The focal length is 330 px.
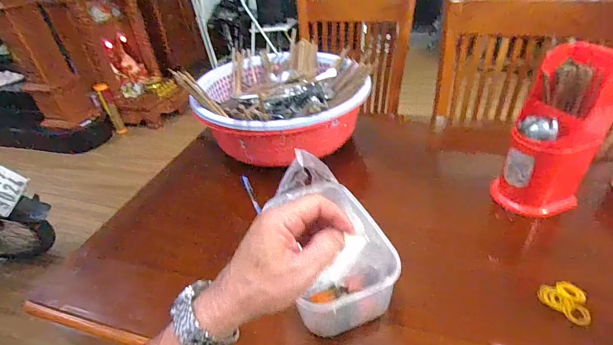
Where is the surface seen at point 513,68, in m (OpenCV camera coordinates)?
(0.596, -0.299, 0.963)

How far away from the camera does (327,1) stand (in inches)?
47.53

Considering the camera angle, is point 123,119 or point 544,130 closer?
point 544,130

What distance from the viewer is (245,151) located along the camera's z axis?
797mm

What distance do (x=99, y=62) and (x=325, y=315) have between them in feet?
8.554

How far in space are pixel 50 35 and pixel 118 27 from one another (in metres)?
0.426

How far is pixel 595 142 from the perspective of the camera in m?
0.545

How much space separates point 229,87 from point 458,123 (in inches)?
29.14

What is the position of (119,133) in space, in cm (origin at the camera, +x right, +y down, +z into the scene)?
(-139.7, -28.8, 249.6)

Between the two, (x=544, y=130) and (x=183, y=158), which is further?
(x=183, y=158)

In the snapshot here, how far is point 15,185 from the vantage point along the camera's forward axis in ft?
4.266

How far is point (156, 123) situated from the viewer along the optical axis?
8.851 feet

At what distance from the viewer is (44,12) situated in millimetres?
2020

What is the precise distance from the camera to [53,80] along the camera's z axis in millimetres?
2143

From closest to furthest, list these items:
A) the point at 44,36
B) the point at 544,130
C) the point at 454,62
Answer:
the point at 544,130, the point at 454,62, the point at 44,36

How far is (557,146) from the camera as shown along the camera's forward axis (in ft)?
1.812

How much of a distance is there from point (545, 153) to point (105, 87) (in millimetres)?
2558

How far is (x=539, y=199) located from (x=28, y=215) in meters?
1.757

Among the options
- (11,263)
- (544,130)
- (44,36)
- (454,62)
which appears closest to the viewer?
(544,130)

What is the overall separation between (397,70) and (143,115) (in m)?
2.104

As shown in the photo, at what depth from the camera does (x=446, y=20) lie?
96.7 centimetres

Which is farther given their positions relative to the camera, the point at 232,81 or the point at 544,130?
the point at 232,81

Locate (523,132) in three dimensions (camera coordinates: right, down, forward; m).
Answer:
(0.377, -0.070, 0.581)
